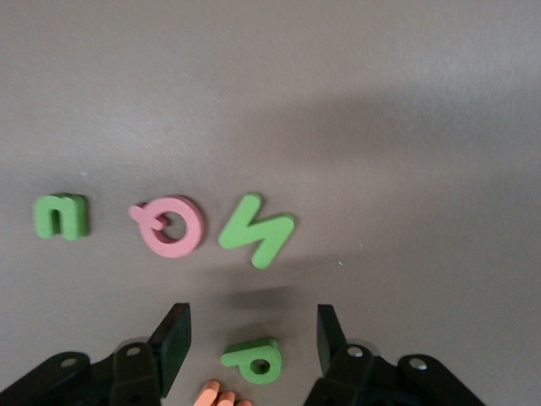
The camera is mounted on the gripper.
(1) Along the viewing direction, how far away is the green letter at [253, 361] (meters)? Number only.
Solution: 0.191
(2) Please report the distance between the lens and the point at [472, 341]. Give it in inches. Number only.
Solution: 7.3
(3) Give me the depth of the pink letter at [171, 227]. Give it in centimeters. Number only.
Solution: 17.8
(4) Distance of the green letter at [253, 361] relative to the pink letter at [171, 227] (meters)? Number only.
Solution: 0.092
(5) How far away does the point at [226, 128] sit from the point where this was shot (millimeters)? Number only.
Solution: 165
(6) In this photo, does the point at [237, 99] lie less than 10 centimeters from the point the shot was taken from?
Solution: no
